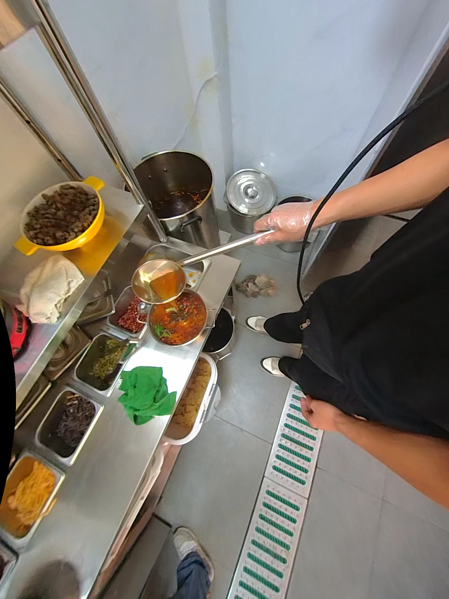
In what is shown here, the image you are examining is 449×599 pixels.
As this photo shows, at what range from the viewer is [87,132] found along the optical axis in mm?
702

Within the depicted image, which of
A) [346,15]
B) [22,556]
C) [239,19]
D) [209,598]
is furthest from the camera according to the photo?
[209,598]

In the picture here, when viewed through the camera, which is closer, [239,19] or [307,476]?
[239,19]

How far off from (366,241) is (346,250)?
0.131 meters

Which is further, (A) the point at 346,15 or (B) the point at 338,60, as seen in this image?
(B) the point at 338,60

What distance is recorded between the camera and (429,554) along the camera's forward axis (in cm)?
106.7

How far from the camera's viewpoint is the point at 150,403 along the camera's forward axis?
61.0cm

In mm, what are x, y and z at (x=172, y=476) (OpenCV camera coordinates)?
(-285, 966, 1157)

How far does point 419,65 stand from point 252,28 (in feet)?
2.295

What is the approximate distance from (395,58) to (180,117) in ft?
3.116

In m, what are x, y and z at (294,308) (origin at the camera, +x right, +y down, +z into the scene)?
(0.461, 0.060, 1.403)

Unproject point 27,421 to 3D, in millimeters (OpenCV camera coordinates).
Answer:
(-605, 374, 653)

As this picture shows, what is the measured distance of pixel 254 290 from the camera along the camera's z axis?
152.1 centimetres

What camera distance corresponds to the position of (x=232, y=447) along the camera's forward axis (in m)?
1.231

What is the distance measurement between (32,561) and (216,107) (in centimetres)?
186.5

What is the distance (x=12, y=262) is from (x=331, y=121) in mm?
1532

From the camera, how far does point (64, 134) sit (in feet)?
2.129

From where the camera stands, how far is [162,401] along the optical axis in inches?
24.16

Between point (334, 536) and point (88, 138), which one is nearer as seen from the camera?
point (88, 138)

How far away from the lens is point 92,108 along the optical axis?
43.6 cm

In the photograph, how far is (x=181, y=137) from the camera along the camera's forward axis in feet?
3.895

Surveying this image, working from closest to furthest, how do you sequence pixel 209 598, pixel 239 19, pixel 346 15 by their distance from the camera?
pixel 346 15, pixel 239 19, pixel 209 598

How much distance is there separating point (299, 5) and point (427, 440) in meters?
1.424
